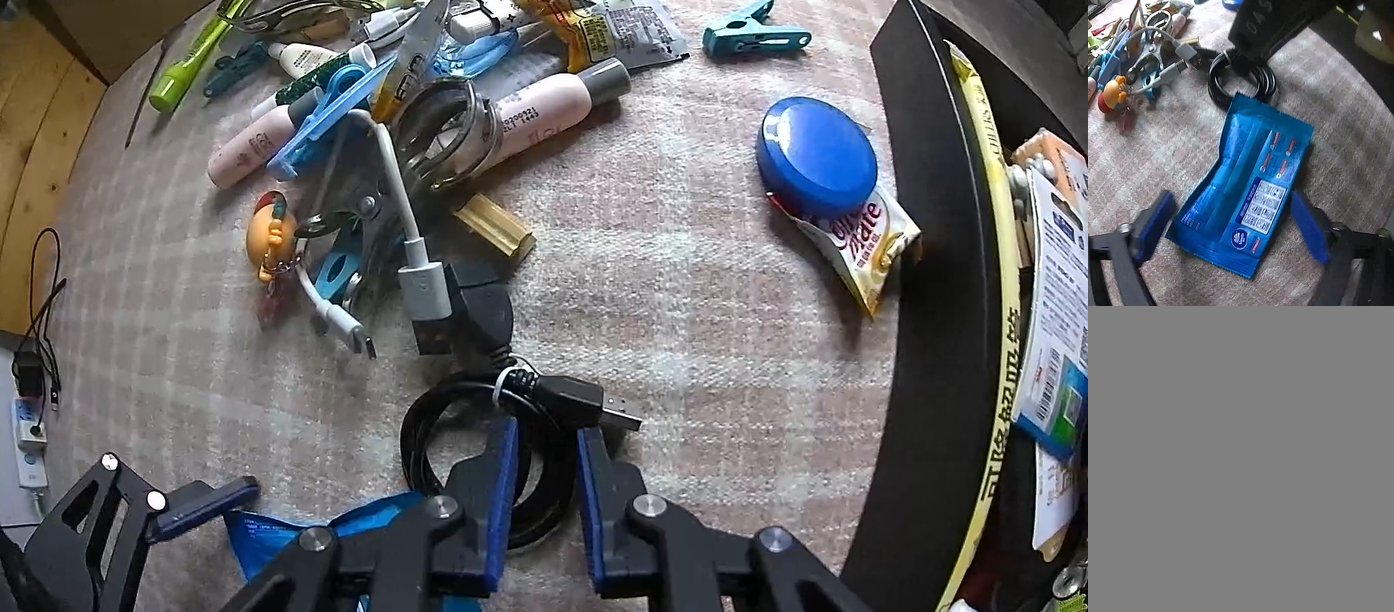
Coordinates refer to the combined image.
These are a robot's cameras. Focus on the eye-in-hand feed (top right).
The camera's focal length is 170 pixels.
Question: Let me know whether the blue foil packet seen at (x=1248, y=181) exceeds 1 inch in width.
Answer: yes

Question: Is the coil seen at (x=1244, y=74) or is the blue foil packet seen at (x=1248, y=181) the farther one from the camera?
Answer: the coil

